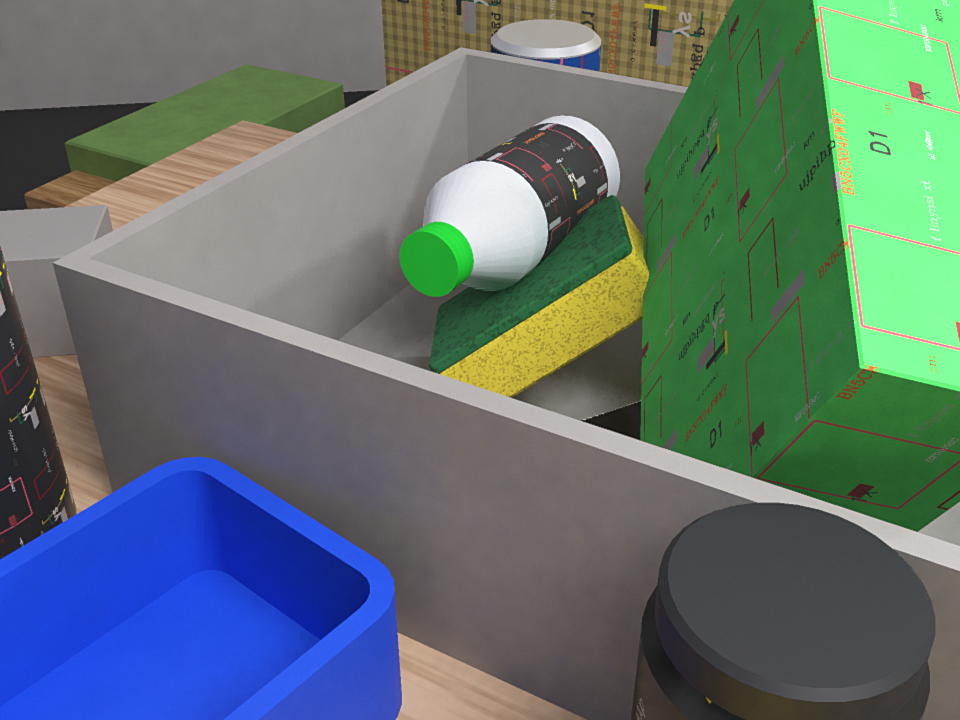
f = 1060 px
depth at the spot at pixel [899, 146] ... 12.3 inches
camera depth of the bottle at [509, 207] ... 18.4 inches
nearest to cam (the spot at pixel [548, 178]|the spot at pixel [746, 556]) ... the spot at pixel [746, 556]
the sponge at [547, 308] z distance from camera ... 18.6 inches
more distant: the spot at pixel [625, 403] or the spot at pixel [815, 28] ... the spot at pixel [625, 403]
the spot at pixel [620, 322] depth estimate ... 18.6 inches
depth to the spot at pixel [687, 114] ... 18.1 inches
